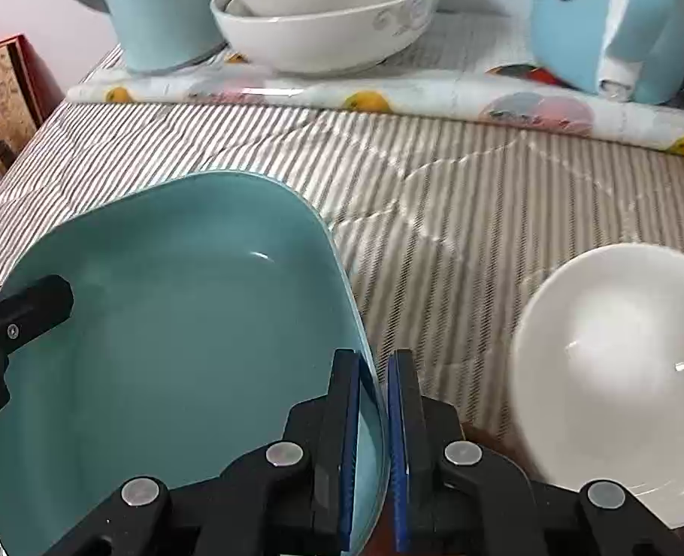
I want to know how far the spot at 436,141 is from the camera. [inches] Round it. 12
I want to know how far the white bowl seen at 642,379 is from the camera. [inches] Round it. 7
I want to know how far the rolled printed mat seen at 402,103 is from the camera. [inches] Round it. 12
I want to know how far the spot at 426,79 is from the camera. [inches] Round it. 12
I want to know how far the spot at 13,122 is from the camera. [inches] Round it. 26
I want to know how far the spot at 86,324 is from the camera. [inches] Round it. 7
